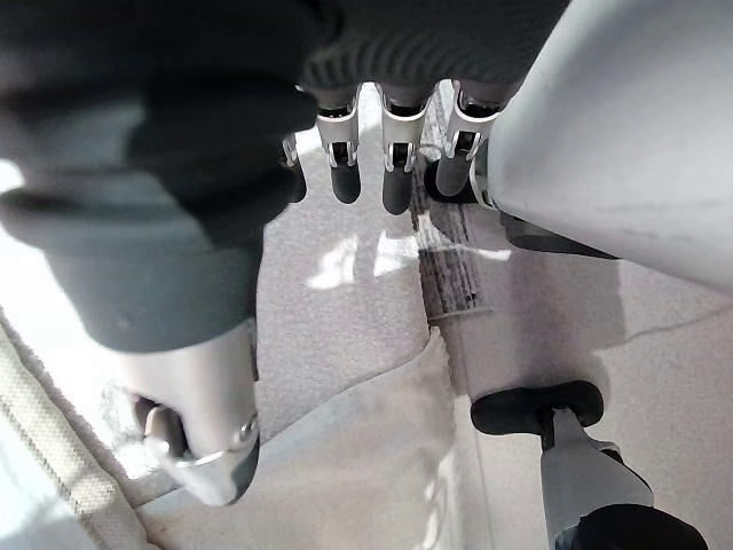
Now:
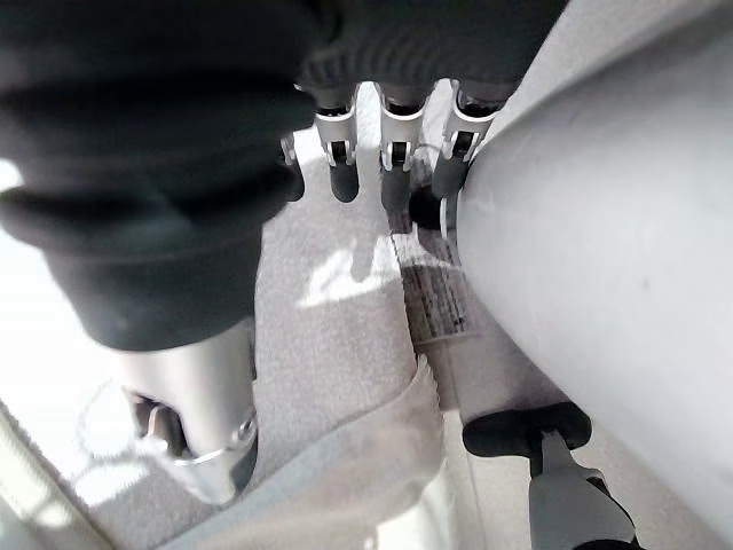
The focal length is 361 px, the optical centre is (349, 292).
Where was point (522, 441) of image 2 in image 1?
[533, 418]
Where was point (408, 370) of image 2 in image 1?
[421, 338]
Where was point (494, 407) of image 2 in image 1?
[504, 385]
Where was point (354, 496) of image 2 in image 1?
[365, 456]
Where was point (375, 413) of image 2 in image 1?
[387, 375]
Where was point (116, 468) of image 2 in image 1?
hidden
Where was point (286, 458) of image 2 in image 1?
[299, 414]
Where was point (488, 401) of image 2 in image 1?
[498, 378]
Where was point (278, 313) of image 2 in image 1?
[294, 267]
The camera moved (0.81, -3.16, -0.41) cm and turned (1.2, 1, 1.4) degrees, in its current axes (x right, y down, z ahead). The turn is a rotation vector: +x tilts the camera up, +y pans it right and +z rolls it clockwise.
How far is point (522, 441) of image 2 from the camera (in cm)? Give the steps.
Match in image 1: (533, 418)
Lens distortion: small
With the camera's turn undone = (533, 418) rotated by (-1.2, -1, -1.4) degrees = (530, 421)
Parallax in y = 421 - 441 = -20 px
Pixels from centre = 421 - 292 = 129 px
Depth = (focal length * move down - pixels from centre * move ahead) / parallax = (361 * (-3.16) - 129 * (-0.41)) / (-20) = (-1140.76 - (-52.89)) / (-20) = -1087.87 / (-20) = 54.4 cm
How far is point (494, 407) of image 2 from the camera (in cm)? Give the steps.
Match in image 1: (504, 385)
Lens distortion: small
With the camera's turn undone = (504, 385) rotated by (-1.2, -1, -1.4) degrees = (500, 389)
Parallax in y = 389 - 407 = -18 px
Pixels from centre = 389 - 292 = 97 px
Depth = (focal length * move down - pixels from centre * move ahead) / parallax = (361 * (-3.16) - 97 * (-0.41)) / (-18) = (-1140.76 - (-39.77)) / (-18) = -1100.99 / (-18) = 61.2 cm
